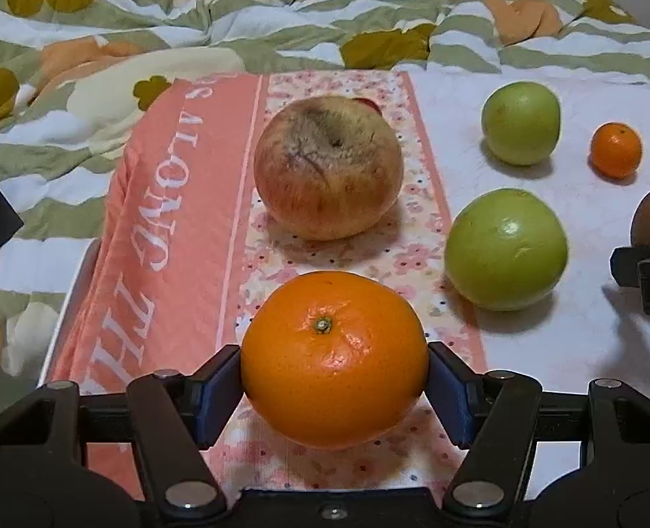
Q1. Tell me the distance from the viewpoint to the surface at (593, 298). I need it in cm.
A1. It's about 22.1 cm away.

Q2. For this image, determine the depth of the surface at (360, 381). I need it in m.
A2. 0.127 m.

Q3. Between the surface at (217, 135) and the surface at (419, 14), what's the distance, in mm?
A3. Around 727 mm.

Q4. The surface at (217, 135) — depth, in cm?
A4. Close to 31.0 cm.

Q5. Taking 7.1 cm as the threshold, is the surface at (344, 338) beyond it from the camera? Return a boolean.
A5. True

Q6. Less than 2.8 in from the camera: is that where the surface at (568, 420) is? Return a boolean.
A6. False

